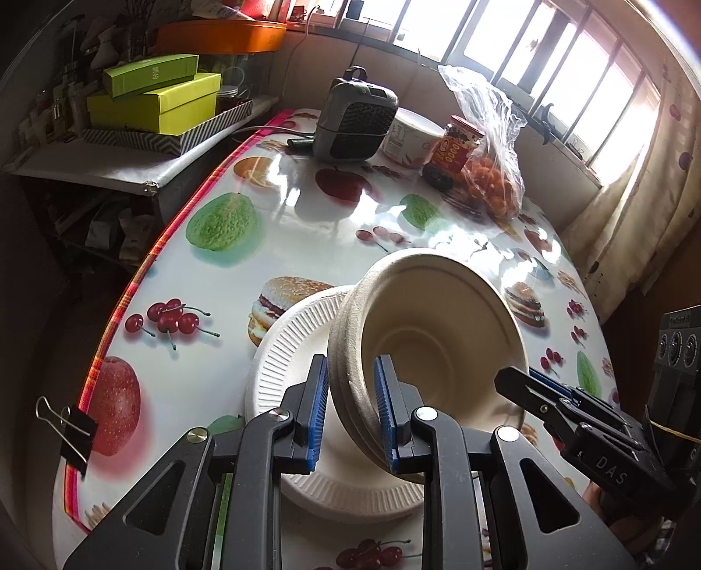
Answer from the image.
> For the fruit-printed table at pixel x=272, y=246 and the white fluted paper plate at pixel x=285, y=351, how much farther from the camera is the first? Use meters.
The gap is 0.079 meters.
> What distance is the spot at pixel x=415, y=255 from the camera at? Use meters.
Close to 0.151 meters.
> Relative to the camera, is the spot at pixel x=420, y=403 farther off than the spot at pixel x=519, y=386?
No
> Which sits in front relative to the camera, the spot at pixel x=169, y=372 or the spot at pixel x=523, y=378?
The spot at pixel x=523, y=378, it seems.
> When you look at this picture and think about how far things are from the camera, which would you say is nearer, the spot at pixel x=488, y=235 or the spot at pixel x=399, y=231?
It's the spot at pixel x=399, y=231.
> Between the spot at pixel x=519, y=386 and the fruit-printed table at pixel x=272, y=246, what's the distance? Use meters.
They're about 0.238 meters apart.
